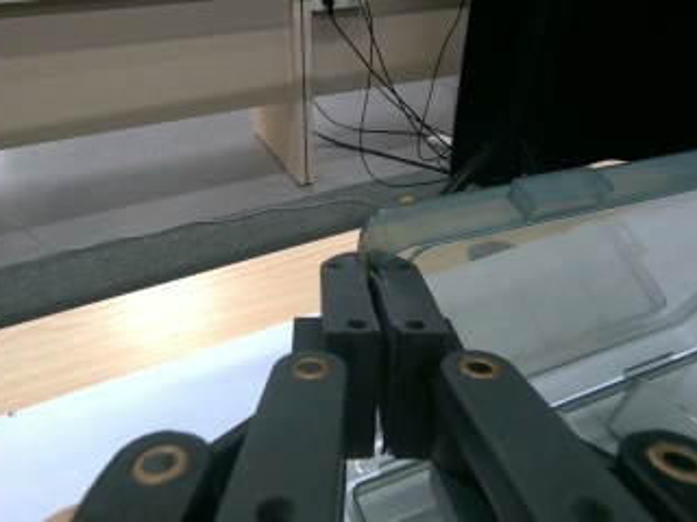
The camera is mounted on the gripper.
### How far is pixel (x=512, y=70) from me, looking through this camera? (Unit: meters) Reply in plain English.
The camera sees pixel (x=512, y=70) at a depth of 1.231 meters.

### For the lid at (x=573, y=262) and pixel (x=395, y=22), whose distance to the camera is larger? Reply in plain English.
Between the lid at (x=573, y=262) and pixel (x=395, y=22), the greater distance from the camera belongs to pixel (x=395, y=22).

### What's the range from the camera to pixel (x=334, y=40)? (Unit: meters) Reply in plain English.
Pixel (x=334, y=40) is at a depth of 1.488 meters.

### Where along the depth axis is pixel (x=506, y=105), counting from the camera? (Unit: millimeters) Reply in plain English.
Pixel (x=506, y=105) sits 1291 millimeters from the camera.

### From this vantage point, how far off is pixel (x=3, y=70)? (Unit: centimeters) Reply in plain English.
Seen from the camera, pixel (x=3, y=70) lies at a depth of 113.8 centimeters.

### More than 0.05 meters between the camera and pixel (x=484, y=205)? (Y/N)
Y

